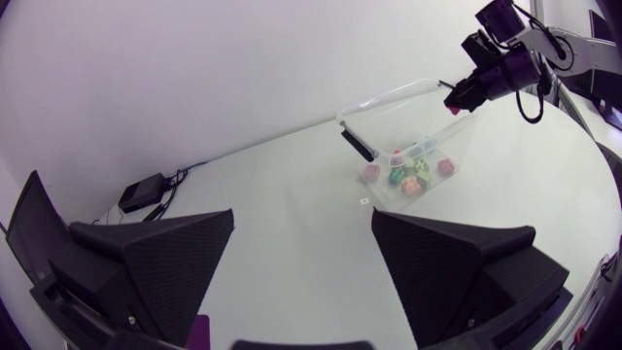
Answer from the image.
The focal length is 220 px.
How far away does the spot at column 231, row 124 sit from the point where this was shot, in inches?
The depth is 28.3 in.
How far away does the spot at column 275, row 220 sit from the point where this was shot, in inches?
The depth is 19.6 in.
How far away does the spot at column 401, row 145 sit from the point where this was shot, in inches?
The depth is 20.4 in.
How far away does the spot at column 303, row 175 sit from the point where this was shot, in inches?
The depth is 23.2 in.
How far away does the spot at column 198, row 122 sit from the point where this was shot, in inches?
The depth is 27.2 in.
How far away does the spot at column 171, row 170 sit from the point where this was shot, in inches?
The depth is 30.8 in.
